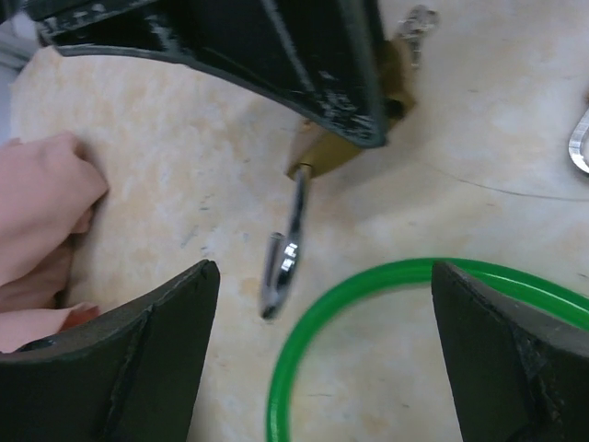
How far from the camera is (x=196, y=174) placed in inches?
12.52

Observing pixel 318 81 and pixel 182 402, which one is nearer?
pixel 182 402

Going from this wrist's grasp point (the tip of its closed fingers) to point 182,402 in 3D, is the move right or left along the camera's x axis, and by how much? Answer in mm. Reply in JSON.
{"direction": "left", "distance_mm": 43}

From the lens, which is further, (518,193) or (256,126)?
(256,126)

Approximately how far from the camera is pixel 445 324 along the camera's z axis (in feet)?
0.425

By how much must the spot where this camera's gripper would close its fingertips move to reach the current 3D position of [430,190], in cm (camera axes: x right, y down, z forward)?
(5.7, -3.5, 4.7)

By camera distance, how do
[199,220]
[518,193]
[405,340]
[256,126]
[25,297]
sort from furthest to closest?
1. [25,297]
2. [199,220]
3. [256,126]
4. [405,340]
5. [518,193]

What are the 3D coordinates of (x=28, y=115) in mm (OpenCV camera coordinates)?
(-368, -147, 578)

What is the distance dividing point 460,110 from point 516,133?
30 millimetres

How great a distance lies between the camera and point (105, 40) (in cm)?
13.3

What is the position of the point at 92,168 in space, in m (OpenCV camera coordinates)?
(-0.194, -0.051, 0.398)

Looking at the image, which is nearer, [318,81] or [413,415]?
[318,81]

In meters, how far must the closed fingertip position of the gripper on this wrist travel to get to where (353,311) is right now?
0.076

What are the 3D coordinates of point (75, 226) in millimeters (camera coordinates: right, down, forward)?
(-208, 5, 395)

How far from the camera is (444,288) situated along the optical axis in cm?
13.1

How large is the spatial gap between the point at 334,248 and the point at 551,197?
11.3cm

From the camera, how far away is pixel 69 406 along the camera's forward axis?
0.066 m

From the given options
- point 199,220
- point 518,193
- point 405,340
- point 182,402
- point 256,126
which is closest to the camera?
point 182,402

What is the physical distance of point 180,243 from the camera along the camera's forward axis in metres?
0.321

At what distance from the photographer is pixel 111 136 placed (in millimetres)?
414

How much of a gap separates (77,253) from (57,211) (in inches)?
3.04

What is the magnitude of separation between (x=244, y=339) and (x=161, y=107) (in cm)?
22.0

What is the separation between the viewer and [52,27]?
5.02 inches

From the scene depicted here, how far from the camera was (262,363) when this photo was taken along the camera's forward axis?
0.833ft

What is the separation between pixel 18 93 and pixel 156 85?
381mm

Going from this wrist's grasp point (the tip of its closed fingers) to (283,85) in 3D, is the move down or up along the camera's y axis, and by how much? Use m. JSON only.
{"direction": "up", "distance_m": 0.068}
